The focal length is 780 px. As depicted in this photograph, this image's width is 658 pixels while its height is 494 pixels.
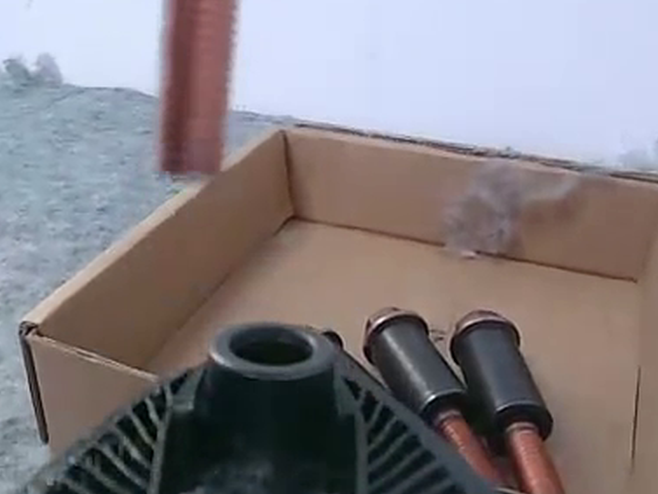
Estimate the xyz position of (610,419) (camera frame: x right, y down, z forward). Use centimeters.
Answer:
(7.9, 4.8, 22.4)

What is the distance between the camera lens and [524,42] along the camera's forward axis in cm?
38.0

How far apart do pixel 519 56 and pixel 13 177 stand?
24.7cm

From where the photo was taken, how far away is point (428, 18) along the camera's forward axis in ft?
1.28

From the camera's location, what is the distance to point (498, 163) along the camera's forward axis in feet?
0.93

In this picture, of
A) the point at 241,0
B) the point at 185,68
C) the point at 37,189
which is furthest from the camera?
the point at 241,0

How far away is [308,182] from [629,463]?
15.9cm

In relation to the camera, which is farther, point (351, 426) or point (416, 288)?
point (416, 288)

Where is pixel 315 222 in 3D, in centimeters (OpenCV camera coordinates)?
(-0.6, -1.0, 32.3)

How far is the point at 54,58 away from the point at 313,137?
247mm

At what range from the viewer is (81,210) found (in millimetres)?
332

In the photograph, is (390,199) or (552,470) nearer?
(552,470)

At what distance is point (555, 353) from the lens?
25.0 cm

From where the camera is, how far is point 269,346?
0.12 meters

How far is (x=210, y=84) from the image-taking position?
0.316ft

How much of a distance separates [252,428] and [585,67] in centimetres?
31.9

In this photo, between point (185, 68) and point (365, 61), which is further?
point (365, 61)

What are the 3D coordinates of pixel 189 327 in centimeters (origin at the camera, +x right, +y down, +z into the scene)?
(-4.6, 2.7, 25.9)

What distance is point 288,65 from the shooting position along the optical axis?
42.7 centimetres

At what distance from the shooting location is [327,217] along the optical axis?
0.32 meters

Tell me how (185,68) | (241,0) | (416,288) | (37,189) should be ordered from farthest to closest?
(241,0) → (37,189) → (416,288) → (185,68)

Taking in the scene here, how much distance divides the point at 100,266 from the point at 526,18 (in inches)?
9.88

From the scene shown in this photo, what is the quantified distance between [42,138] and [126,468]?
338 mm
